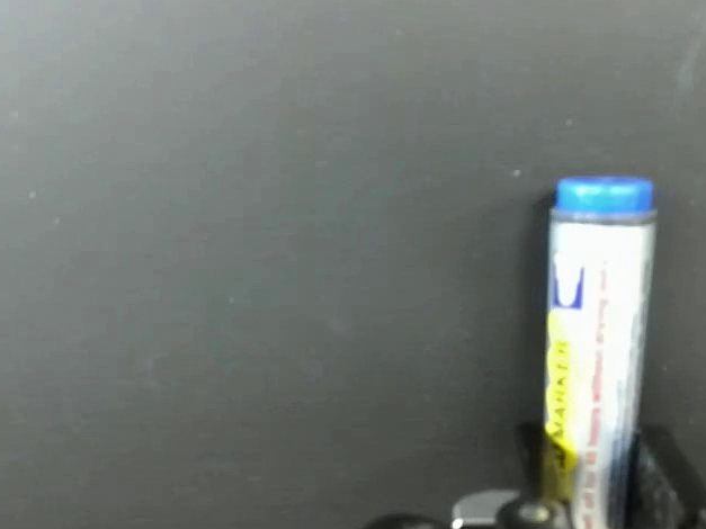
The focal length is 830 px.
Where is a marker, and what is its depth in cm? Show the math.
Position in the image: (601, 331)
Endpoints: (545, 378), (641, 383)
Apparent span = sqrt((641 - 545)^2 + (383 - 378)^2) = 96 px
True span ≈ 1.9 cm
Distance from the camera = focal length * true span / apparent span = 830 * 1.9 / 96 = 16.4 cm
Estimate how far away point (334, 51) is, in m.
0.15
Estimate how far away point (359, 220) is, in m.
0.16
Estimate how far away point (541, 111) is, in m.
0.16
